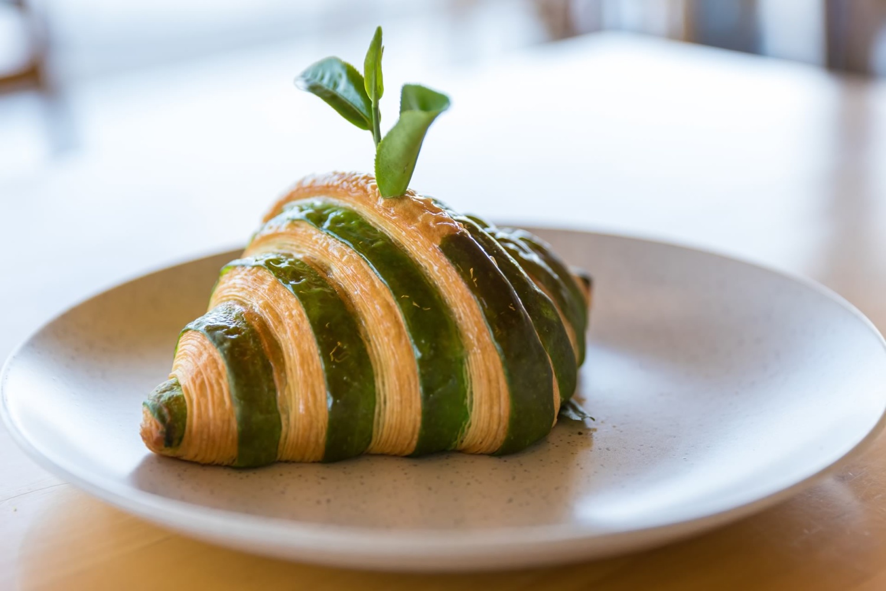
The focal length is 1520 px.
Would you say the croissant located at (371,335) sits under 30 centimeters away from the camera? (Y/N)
N
